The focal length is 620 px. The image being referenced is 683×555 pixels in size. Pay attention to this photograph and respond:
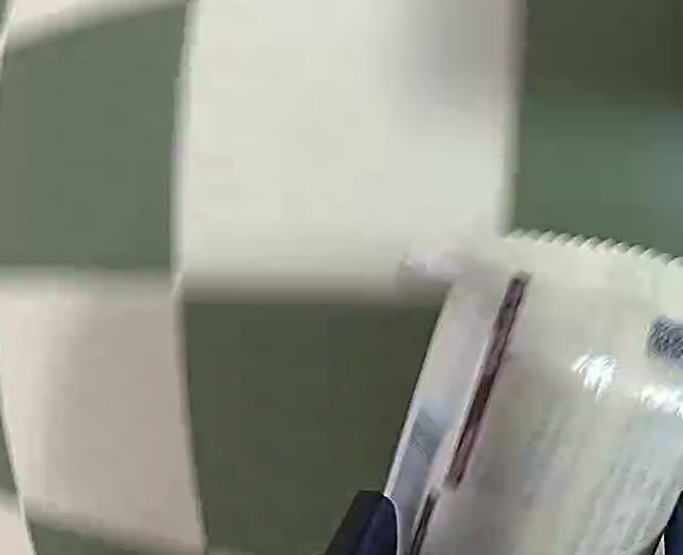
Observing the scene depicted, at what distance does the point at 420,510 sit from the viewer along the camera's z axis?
12.3cm

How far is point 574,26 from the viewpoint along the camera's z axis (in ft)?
0.364

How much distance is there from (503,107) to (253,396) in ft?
0.275

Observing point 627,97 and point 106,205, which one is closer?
point 627,97

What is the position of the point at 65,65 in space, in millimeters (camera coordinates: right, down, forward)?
(-81, -59, 153)

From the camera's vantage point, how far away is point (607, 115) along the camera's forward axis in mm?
110

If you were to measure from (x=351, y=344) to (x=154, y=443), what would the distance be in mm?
63

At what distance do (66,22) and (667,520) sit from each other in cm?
19.5

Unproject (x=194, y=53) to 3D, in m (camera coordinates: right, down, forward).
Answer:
(-0.038, -0.053, 0.139)

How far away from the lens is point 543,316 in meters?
0.114

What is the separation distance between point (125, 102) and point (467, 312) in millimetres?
100

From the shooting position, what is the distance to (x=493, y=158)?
0.389 ft

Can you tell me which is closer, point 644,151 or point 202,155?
point 644,151

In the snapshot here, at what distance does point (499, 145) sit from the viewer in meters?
0.118

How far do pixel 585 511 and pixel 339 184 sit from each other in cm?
8.4

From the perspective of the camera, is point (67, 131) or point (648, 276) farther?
point (67, 131)

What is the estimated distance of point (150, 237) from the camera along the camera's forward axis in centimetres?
14.7

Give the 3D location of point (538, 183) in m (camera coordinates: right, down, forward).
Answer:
(0.038, -0.019, 0.116)

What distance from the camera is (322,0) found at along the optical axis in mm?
128

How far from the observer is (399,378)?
0.129m

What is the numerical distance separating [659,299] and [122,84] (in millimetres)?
137
